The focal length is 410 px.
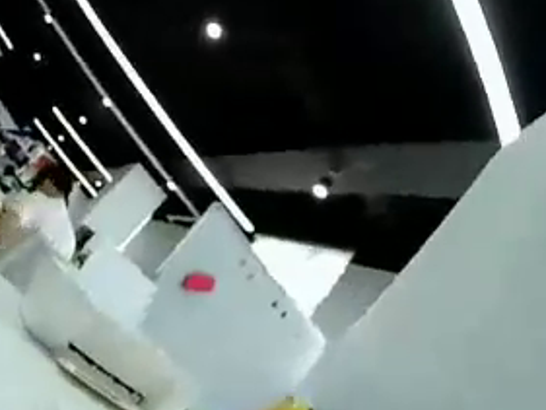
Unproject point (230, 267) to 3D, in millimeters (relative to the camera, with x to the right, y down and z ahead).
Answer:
(-146, 209, 1371)

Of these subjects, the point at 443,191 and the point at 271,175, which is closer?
the point at 443,191

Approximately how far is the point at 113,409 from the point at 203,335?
62.9 cm

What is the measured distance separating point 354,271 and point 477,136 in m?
1.957

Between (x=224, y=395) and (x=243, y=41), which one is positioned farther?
(x=243, y=41)

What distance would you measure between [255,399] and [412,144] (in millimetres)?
1966

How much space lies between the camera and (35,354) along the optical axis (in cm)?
59.8

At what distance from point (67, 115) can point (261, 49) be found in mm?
4781

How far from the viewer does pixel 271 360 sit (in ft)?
5.043

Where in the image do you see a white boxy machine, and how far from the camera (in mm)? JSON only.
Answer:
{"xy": [102, 344], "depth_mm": 766}

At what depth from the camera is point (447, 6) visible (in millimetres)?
1890

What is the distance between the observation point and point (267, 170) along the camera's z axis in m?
3.988

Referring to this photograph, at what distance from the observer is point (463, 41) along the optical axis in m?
1.971

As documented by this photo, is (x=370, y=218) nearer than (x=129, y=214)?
Yes

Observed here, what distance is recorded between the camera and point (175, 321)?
1.238 meters

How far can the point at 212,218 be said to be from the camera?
1309 millimetres

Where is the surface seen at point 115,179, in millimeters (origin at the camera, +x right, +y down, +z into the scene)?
(-2362, -387, 5800)

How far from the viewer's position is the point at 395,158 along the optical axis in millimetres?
2862
